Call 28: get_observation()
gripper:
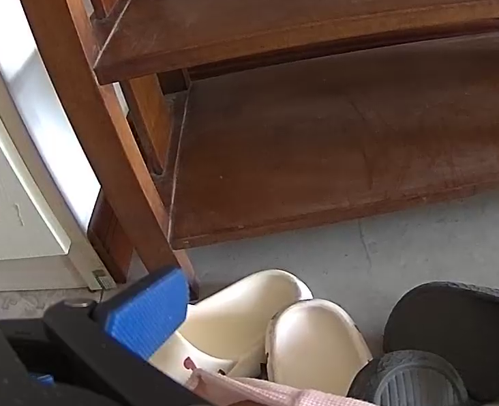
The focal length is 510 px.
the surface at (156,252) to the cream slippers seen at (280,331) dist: 5 inches.
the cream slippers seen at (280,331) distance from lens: 16 inches.
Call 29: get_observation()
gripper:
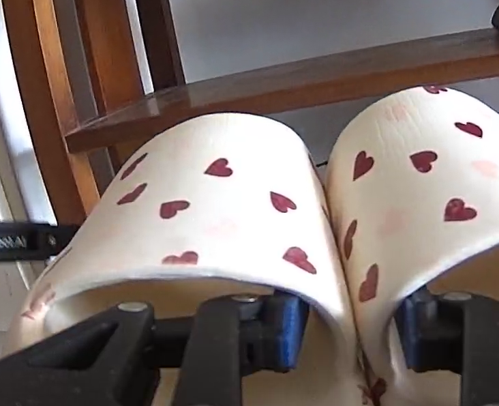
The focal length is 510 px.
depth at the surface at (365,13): 25 inches.
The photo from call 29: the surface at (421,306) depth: 4 inches.
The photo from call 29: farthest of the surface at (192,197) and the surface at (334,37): The surface at (334,37).
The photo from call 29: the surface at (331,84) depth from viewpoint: 13 inches.
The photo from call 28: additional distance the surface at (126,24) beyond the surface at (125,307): 12 inches.
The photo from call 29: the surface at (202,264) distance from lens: 4 inches.
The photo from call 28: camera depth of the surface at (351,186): 19 inches.
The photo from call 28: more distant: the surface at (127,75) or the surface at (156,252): The surface at (156,252).
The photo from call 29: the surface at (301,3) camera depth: 26 inches.
